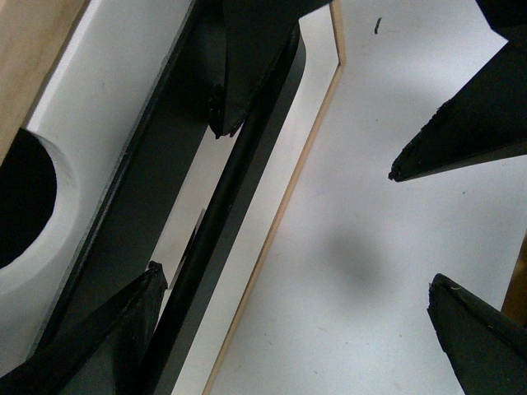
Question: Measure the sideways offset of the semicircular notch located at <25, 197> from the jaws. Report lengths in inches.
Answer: left: 3.0 inches

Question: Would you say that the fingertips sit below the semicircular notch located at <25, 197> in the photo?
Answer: yes

